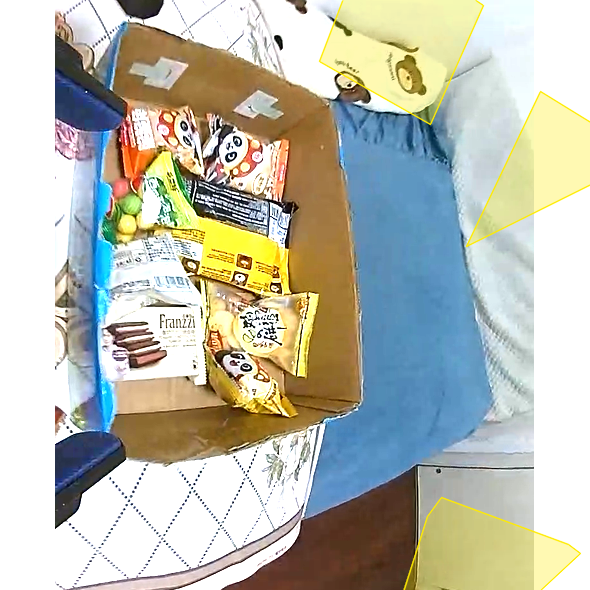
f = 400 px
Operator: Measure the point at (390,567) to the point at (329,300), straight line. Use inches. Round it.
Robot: 72 inches
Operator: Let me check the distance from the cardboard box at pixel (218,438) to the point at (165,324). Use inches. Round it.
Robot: 4 inches
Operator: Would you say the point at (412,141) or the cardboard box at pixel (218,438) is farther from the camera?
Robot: the point at (412,141)
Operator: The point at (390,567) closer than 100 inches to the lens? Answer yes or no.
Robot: yes
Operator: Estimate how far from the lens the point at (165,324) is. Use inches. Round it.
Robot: 13 inches
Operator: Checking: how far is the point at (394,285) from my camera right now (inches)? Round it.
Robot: 45 inches
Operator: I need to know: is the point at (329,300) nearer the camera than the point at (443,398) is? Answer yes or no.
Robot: yes
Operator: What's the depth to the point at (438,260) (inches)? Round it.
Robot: 53 inches
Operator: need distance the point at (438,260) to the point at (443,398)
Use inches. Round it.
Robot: 18 inches
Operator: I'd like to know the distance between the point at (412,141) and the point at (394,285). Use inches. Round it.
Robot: 25 inches
